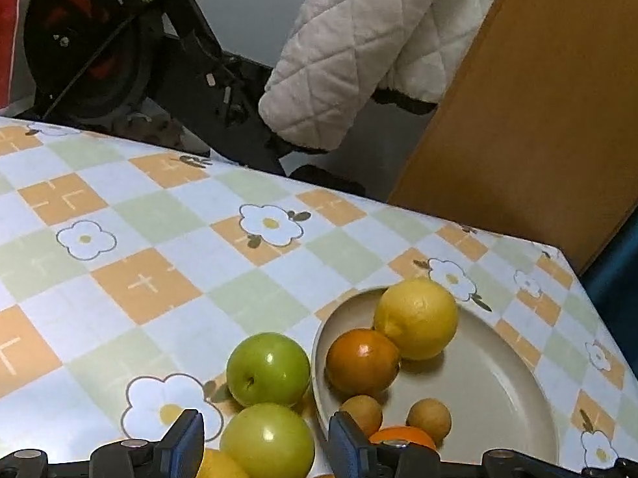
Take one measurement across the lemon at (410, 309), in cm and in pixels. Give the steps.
True span: about 5.5 cm
Endpoints: (389, 287), (445, 345)
Span in the image = sqrt((445 - 389)^2 + (345 - 287)^2) = 81 px
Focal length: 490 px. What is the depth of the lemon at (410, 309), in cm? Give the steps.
Depth = focal length * true span / span in the image = 490 * 5.5 / 81 = 33.3 cm
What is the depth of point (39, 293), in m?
0.288
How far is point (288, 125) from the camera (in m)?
0.782
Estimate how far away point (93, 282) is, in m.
0.308
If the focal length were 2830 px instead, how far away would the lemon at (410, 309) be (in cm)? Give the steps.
Depth = focal length * true span / span in the image = 2830 * 5.5 / 81 = 192.2 cm
